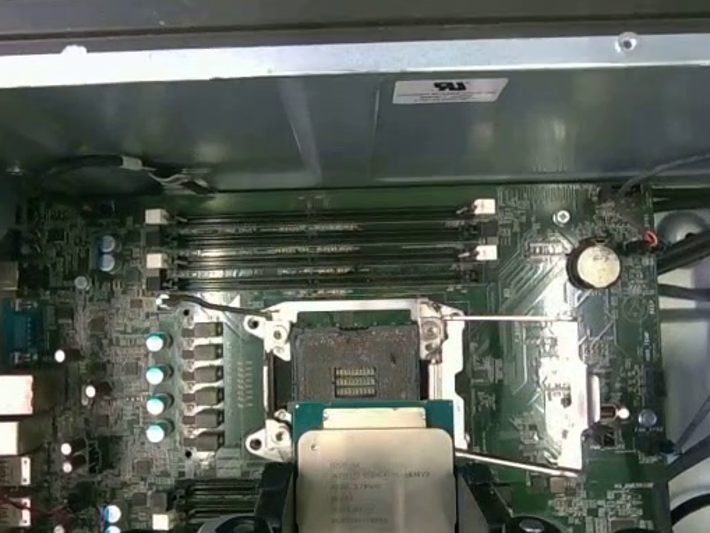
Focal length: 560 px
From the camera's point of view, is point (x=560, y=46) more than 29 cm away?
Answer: No.
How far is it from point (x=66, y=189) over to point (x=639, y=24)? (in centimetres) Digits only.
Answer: 22.4
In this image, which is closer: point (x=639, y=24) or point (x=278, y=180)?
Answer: point (x=639, y=24)
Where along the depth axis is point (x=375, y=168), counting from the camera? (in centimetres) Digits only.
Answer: 23.2
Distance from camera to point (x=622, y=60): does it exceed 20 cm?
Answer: No.
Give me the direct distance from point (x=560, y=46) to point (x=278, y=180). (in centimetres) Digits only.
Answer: 15.5
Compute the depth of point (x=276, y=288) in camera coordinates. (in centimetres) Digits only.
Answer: 25.9
